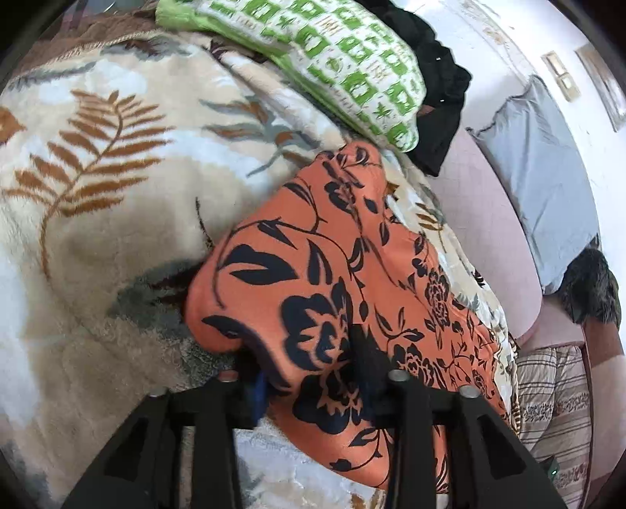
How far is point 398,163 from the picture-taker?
1.294ft

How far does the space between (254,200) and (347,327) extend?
0.365 feet

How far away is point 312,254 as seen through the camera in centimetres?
11.3

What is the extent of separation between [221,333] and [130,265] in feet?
0.211

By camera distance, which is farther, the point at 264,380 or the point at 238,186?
the point at 238,186

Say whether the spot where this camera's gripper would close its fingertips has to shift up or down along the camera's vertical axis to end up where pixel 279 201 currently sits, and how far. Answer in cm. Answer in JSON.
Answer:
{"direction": "up", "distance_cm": 7.1}

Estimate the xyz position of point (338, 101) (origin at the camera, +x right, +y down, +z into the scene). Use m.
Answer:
(0.037, -0.233, 0.274)

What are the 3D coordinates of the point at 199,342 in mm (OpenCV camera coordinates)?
(-45, 29, 86)

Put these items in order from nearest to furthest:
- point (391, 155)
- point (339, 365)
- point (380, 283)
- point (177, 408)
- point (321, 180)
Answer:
point (177, 408) → point (339, 365) → point (321, 180) → point (380, 283) → point (391, 155)

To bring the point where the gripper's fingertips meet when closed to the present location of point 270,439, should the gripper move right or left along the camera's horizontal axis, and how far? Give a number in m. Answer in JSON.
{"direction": "left", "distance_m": 0.022}

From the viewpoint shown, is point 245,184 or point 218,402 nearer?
point 218,402

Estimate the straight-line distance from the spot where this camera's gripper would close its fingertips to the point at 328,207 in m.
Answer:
0.076

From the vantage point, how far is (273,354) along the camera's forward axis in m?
0.079

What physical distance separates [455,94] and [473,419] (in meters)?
0.559

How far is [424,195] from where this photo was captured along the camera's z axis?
16.31 inches

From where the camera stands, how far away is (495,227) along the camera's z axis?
0.432 metres

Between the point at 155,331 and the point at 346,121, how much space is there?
0.369 m

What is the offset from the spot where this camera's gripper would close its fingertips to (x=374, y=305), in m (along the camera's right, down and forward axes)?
(0.044, -0.009, 0.033)

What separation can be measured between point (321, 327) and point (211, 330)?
43mm

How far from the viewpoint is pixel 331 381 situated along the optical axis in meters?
0.093

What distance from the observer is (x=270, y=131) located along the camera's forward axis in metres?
0.222

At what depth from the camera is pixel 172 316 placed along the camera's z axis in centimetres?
10.1

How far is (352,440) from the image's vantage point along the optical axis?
3.50 inches

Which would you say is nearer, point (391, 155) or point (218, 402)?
point (218, 402)

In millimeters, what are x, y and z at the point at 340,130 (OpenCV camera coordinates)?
(45, -213, 326)

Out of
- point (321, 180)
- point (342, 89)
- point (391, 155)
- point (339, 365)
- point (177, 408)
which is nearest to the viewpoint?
point (177, 408)

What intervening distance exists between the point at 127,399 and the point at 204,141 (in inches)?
7.11
